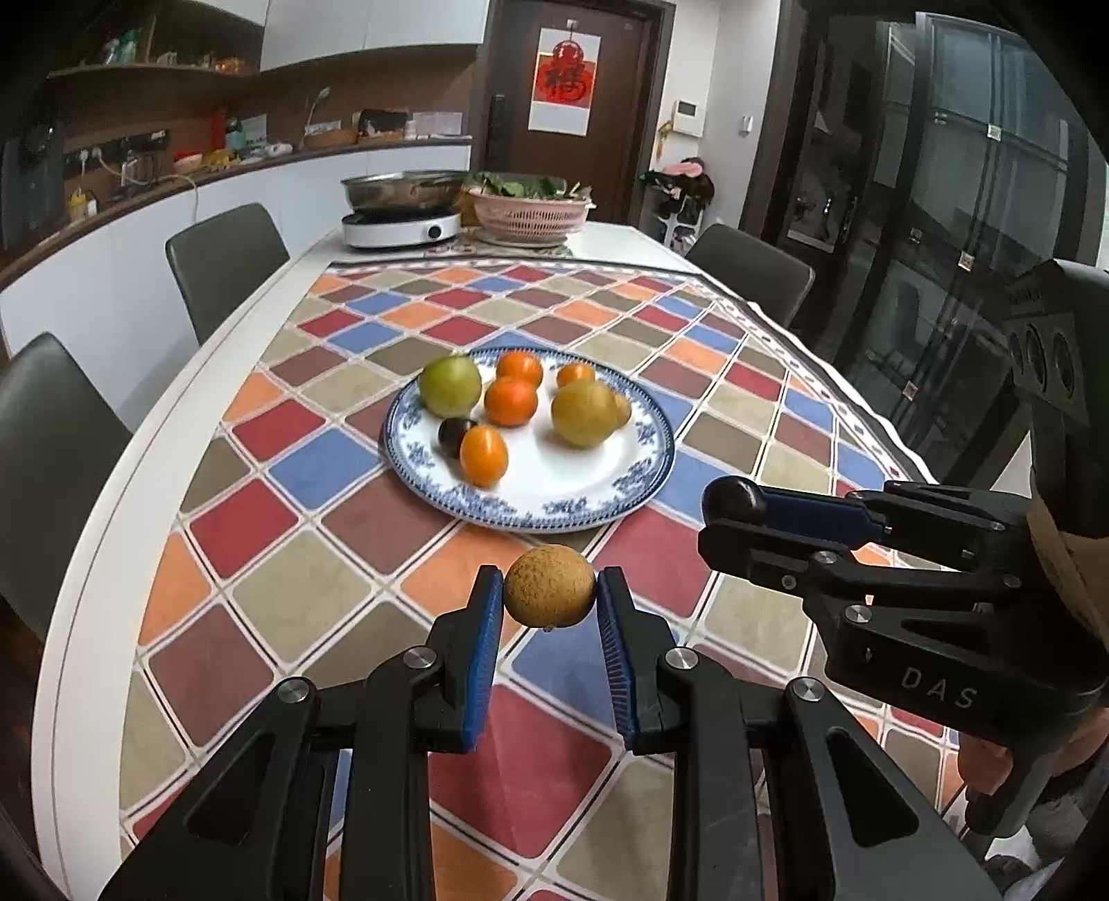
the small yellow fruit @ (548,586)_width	2.5cm
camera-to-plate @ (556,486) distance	28.2cm
